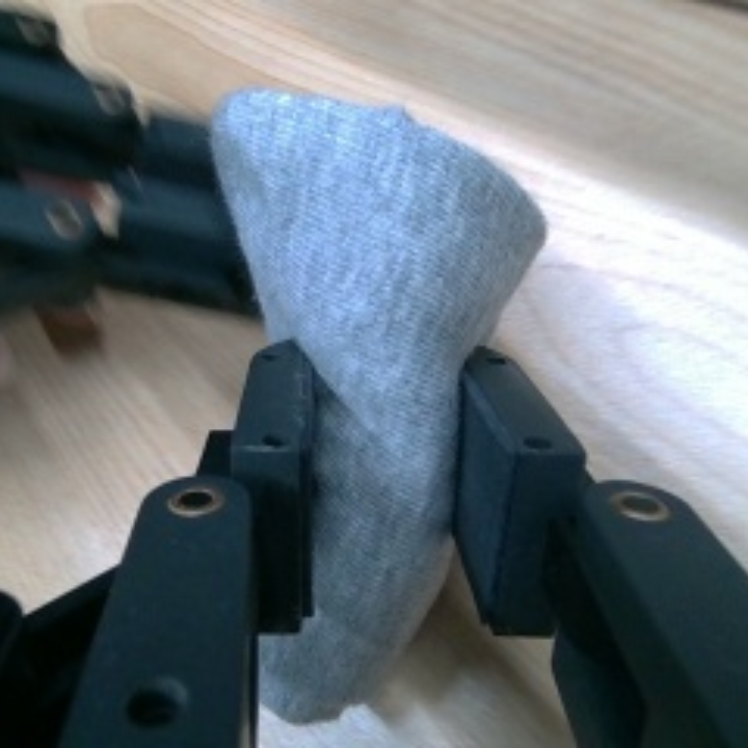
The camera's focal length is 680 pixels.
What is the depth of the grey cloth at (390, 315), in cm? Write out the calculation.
True span ≈ 6.6 cm
Edge pixels: (371, 108), (418, 621)
Span in pixels = √((418 − 371)² + (621 − 108)²) = 515 px
Depth = focal length × true span / span in pixels = 680 × 6.6 / 515 = 8.7 cm
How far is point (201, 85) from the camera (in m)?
0.199
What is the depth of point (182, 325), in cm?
16.3
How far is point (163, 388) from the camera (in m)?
0.157
